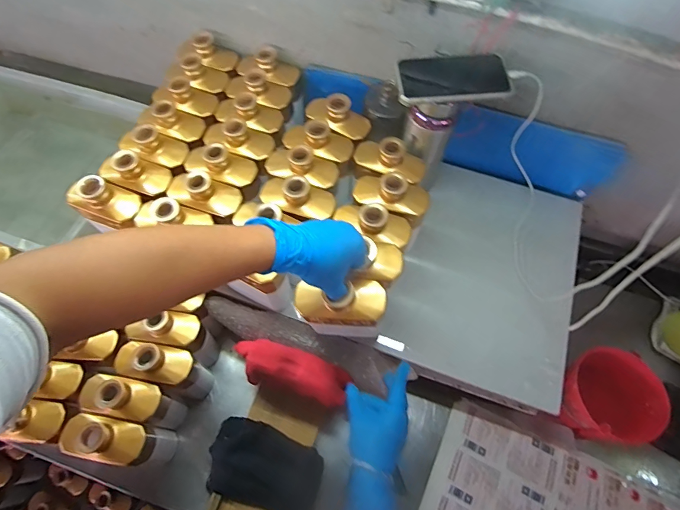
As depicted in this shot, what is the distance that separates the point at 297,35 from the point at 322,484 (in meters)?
0.741

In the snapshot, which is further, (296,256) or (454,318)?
(454,318)

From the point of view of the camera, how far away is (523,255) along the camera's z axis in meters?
0.659

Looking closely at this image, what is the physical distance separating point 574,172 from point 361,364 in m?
0.524

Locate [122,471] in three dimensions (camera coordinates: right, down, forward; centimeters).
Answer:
(-34.8, 34.6, 62.1)

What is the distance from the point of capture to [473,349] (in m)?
0.642

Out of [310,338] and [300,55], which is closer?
[310,338]

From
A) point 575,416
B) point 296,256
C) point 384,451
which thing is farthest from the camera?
point 575,416

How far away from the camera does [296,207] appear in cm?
56.6

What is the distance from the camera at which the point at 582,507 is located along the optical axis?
0.621 m

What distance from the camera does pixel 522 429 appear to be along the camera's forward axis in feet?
2.211

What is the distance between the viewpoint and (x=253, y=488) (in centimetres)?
61.0

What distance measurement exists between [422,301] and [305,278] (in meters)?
0.343

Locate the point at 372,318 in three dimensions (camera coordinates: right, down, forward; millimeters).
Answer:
(39, 76, 468)

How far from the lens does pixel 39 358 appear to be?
0.753 ft

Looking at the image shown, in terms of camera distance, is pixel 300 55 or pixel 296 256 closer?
pixel 296 256

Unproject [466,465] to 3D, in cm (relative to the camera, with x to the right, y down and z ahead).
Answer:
(21.0, 35.0, 64.3)

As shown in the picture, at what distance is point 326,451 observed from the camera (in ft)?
2.127

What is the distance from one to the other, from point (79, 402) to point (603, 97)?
34.80 inches

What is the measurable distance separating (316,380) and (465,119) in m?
0.489

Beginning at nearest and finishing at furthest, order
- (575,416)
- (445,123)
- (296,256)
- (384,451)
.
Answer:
(296,256) < (384,451) < (445,123) < (575,416)

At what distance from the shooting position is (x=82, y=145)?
83.6 centimetres

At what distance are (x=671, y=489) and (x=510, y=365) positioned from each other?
357mm
